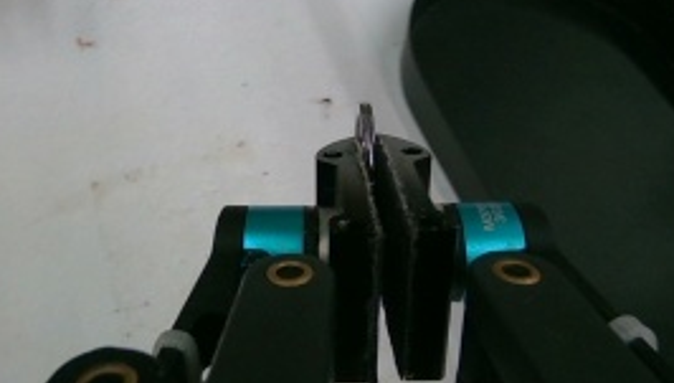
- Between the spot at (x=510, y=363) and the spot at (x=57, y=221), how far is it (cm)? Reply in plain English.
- ~23.0 cm
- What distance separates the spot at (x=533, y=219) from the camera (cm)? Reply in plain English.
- The camera is 8.6 cm from the spot at (x=533, y=219).
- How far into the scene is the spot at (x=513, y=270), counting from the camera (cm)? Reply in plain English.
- 7.4 cm from the camera.
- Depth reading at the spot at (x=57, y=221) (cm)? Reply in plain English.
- Maybe 24.1 cm.
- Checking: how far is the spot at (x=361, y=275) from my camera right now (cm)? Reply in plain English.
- Maybe 8.4 cm.
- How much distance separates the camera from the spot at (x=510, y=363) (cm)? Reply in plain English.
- The depth is 6.3 cm.
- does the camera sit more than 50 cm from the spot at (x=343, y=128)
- nope
